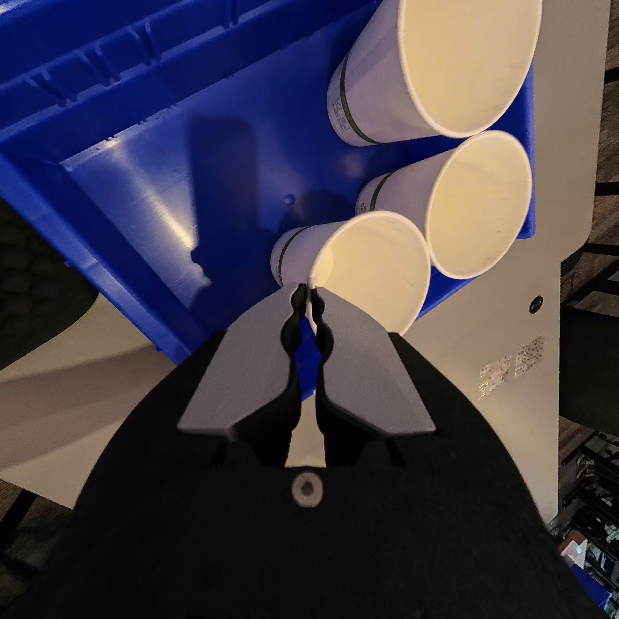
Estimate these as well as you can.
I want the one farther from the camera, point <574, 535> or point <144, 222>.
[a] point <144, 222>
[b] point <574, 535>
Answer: [b]
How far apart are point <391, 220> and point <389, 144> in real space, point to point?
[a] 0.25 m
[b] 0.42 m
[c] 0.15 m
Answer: [c]
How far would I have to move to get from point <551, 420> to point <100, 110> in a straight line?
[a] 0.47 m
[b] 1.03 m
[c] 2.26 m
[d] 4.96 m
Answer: [b]
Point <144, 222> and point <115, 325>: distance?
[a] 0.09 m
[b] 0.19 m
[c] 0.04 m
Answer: [a]
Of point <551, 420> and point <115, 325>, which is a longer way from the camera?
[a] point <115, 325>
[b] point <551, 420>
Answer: [b]
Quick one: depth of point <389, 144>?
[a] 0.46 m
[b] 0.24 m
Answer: [b]
